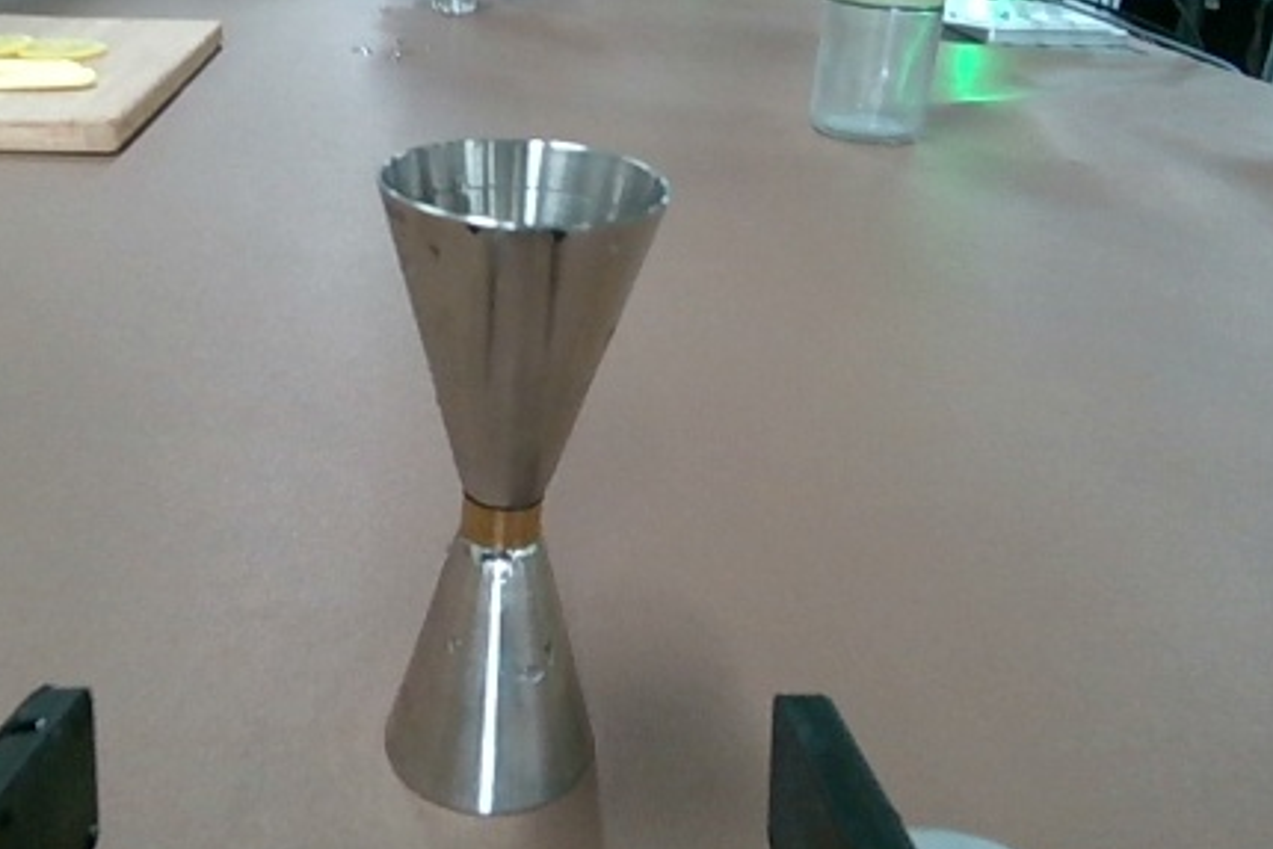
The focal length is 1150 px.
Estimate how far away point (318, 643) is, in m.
0.251
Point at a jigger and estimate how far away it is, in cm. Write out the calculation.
Location: (507, 465)
Edges: (525, 140), (525, 809)
Span in pixels = 809 - 140 = 669 px
Real span ≈ 12.3 cm
Depth = focal length · real span / span in pixels = 1150 · 12.3 / 669 = 21.1 cm
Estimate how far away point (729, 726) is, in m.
0.234
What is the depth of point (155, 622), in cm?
25.4
